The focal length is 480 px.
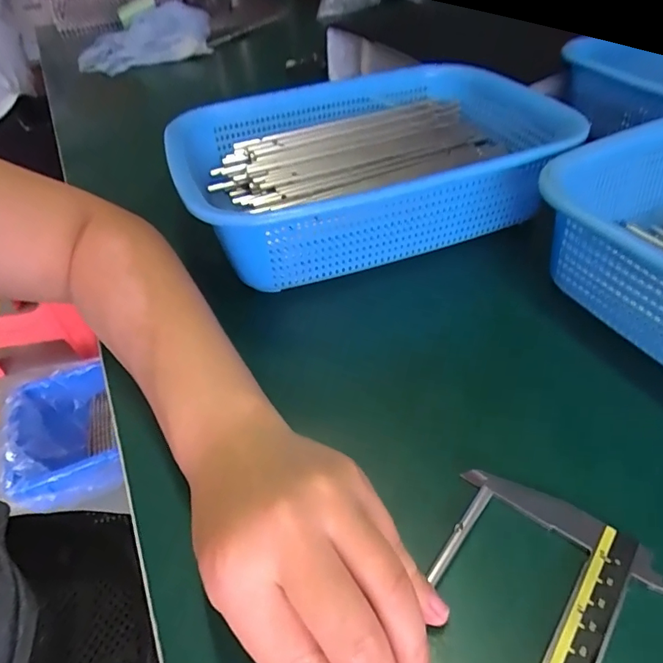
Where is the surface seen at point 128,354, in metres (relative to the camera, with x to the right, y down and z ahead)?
(-0.108, 0.012, 0.253)

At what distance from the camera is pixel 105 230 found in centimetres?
28.0

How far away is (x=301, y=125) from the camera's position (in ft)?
1.360

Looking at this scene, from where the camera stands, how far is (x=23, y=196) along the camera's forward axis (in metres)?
0.261

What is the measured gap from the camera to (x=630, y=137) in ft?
1.027

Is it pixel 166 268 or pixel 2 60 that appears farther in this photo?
pixel 2 60

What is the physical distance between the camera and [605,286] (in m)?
0.278

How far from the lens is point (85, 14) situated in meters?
0.819

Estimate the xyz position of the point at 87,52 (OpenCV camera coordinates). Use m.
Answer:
(-0.354, -0.404, 0.694)

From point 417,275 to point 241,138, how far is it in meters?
0.191

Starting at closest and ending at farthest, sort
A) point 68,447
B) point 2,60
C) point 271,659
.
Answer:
point 271,659 → point 2,60 → point 68,447

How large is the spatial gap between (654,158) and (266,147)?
0.289 m

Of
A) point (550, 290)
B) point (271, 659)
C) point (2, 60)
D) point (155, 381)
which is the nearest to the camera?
point (271, 659)

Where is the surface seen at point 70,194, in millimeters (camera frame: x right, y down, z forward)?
(-154, -81, 282)

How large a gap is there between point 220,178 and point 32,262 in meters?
0.181

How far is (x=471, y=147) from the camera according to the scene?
41.1 cm

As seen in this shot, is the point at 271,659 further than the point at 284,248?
No

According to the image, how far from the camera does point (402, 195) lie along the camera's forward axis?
0.958ft

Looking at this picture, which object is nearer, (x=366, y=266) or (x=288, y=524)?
(x=288, y=524)

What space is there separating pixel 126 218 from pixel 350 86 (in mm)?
254

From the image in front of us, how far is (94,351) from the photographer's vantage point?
1200 mm

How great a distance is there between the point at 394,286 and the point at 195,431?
19.7 cm
